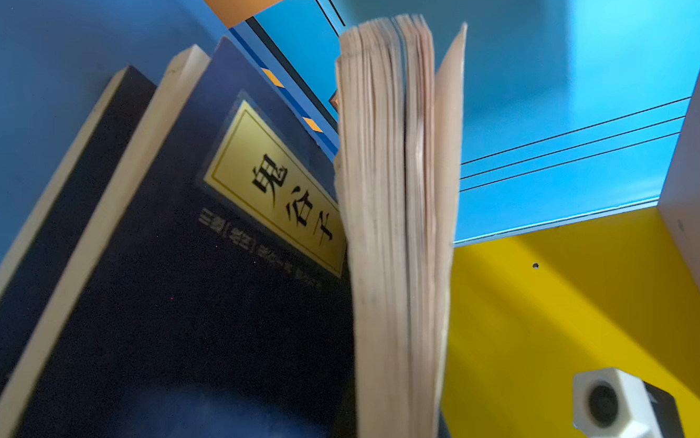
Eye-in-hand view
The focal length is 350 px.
Measured from the camera, pixel [600, 100] is 40.6cm away.
Out of pixel [625, 60] and pixel [620, 299], closest to the camera is pixel [620, 299].
From where the picture was taken, pixel [279, 332] is about 14.4cm away.
Looking at pixel [467, 404] and pixel [0, 351], what sits nearer the lens is pixel [0, 351].
From the look of it, pixel [105, 345] is 9.5cm from the camera.
Taking depth into account, pixel [600, 100] and pixel [0, 351] are 53.6cm apart.
